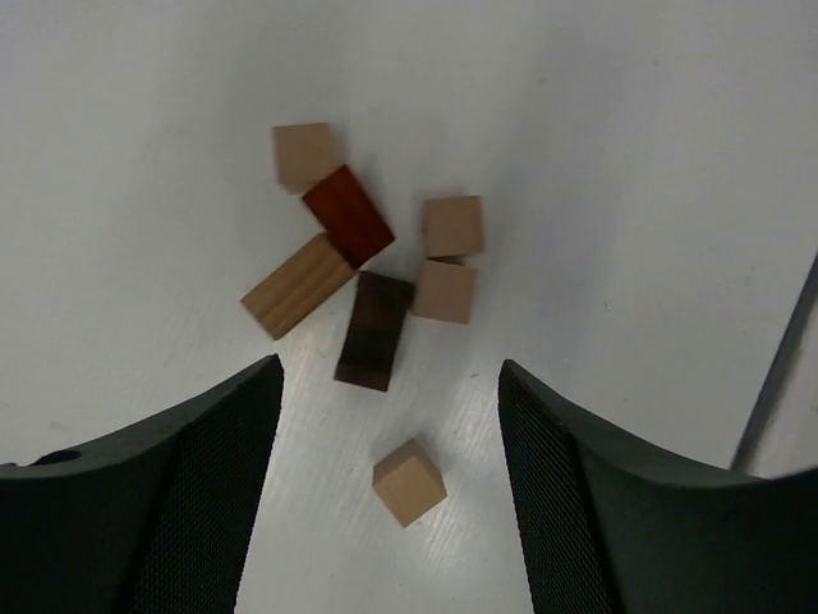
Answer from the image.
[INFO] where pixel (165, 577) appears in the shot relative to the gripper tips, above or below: Below.
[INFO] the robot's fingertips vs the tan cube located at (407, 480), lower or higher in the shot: Higher.
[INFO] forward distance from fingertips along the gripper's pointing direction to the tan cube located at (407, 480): 1.8 centimeters.
